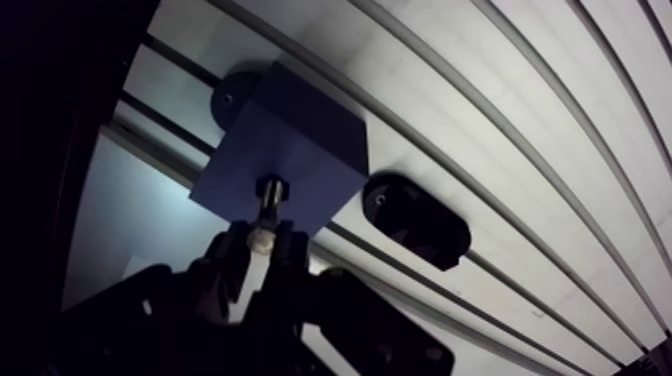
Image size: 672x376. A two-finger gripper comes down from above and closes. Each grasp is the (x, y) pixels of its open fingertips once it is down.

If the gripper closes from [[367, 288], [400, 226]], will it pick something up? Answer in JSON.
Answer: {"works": false, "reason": "finger_hits_object"}

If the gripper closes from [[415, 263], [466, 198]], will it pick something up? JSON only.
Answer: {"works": true}

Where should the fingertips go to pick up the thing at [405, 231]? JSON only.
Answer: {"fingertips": [[405, 258], [448, 188]]}

